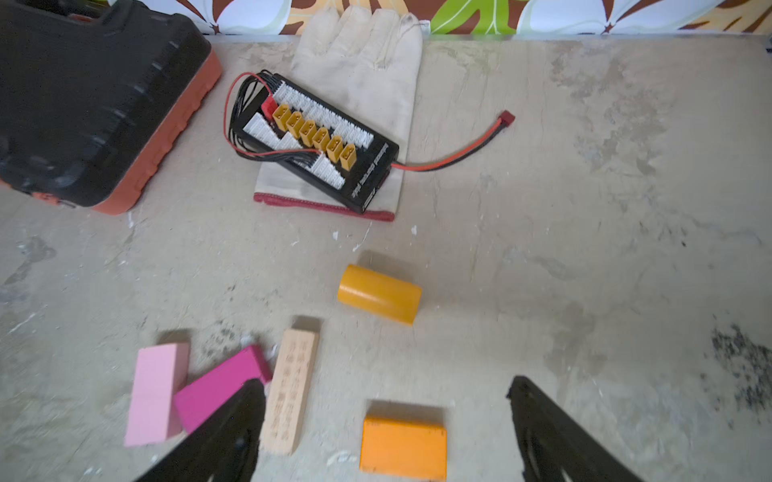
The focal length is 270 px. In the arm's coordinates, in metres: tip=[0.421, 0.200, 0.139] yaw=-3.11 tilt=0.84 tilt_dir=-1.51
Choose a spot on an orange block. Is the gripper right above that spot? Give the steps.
Orange block: pixel (403, 448)
Where the gripper would land: (388, 372)
Error right in the picture ≈ 0.010 m
Error up in the picture ≈ -0.043 m
Picture right, in the arm's axes = (cos(yaw), sin(yaw)) = (cos(-3.11), sin(-3.11)) = (-1.000, -0.032)
Picture up, in the arm's axes = (-sin(yaw), cos(yaw)) = (0.032, -1.000)
Move = error right · picture right + error up · picture up = 0.010 · (-1.000, -0.032) + (-0.043) · (0.032, -1.000) = (-0.011, 0.043) m
Target = tip + move = (0.421, 0.200) + (-0.011, 0.043) = (0.410, 0.243) m
Length of the move = √((-0.011)² + 0.043²) = 0.044 m
Lined up (within 0.02 m)? 0.044 ≥ 0.02, so no
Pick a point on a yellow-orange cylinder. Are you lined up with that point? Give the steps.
Yellow-orange cylinder: pixel (378, 294)
Where the gripper would land: (388, 372)
Error right in the picture ≈ -0.006 m
Error up in the picture ≈ 0.051 m
Picture right, in the arm's axes = (cos(yaw), sin(yaw)) = (cos(-3.11), sin(-3.11)) = (-1.000, -0.032)
Picture up, in the arm's axes = (-sin(yaw), cos(yaw)) = (0.032, -1.000)
Move = error right · picture right + error up · picture up = -0.006 · (-1.000, -0.032) + 0.051 · (0.032, -1.000) = (0.008, -0.051) m
Target = tip + move = (0.421, 0.200) + (0.008, -0.051) = (0.429, 0.149) m
Length of the move = √(0.008² + (-0.051)²) = 0.052 m
Lined up (within 0.02 m)? 0.052 ≥ 0.02, so no
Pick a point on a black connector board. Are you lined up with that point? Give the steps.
Black connector board: pixel (318, 141)
Where the gripper would land: (388, 372)
Error right in the picture ≈ -0.059 m
Error up in the picture ≈ 0.175 m
Picture right, in the arm's axes = (cos(yaw), sin(yaw)) = (cos(-3.11), sin(-3.11)) = (-1.000, -0.032)
Picture up, in the arm's axes = (-sin(yaw), cos(yaw)) = (0.032, -1.000)
Move = error right · picture right + error up · picture up = -0.059 · (-1.000, -0.032) + 0.175 · (0.032, -1.000) = (0.065, -0.173) m
Target = tip + move = (0.421, 0.200) + (0.065, -0.173) = (0.486, 0.027) m
Length of the move = √(0.065² + (-0.173)²) = 0.185 m
Lined up (within 0.02 m)? 0.185 ≥ 0.02, so no
